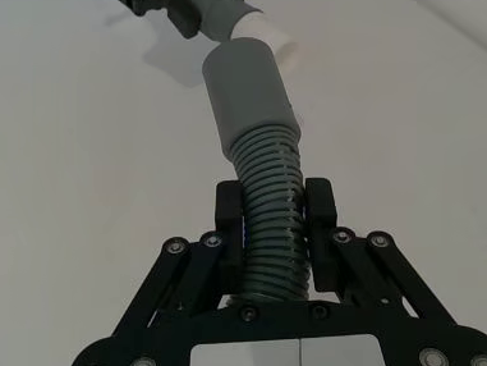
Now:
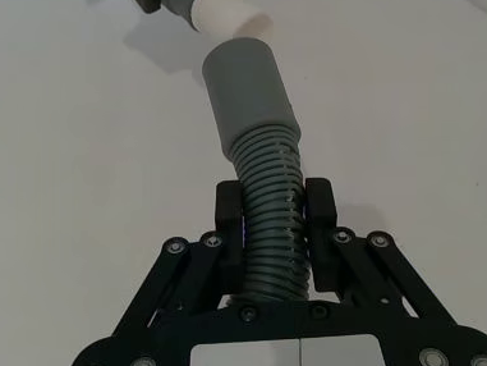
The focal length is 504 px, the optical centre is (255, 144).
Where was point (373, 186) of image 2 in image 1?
[379, 202]
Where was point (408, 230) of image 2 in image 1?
[409, 244]
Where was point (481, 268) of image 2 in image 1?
[481, 280]
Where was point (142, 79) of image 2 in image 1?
[159, 98]
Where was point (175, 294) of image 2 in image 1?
on the gripper
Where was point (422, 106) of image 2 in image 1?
[424, 128]
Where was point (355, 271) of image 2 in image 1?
on the gripper
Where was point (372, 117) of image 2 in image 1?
[377, 137]
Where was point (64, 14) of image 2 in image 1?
[84, 35]
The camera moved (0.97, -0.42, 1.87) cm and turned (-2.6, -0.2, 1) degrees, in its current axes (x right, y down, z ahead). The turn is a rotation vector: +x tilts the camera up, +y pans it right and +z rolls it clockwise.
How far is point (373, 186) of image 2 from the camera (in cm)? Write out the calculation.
Same point in image 1: (379, 202)
Lens distortion: small
Corrected for the turn = (379, 202) rotated by (2.6, 0.2, -1) degrees = (381, 177)
Disparity in y = 177 - 186 = -9 px, too small to triangulate
Depth ≈ 31.5 cm
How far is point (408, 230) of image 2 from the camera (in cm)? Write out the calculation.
Same point in image 1: (409, 244)
Lens distortion: small
Corrected for the turn = (409, 244) rotated by (2.6, 0.2, -1) degrees = (411, 218)
Disparity in y = 218 - 230 = -12 px
Pixels from centre = 218 - 144 = 74 px
Depth = (focal length · move down - pixels from centre · move ahead) / disparity = (504 · (-0.42) - 74 · 1.87) / (-12) = (-211.68 - 138.38) / (-12) = -350.06 / (-12) = 29.2 cm
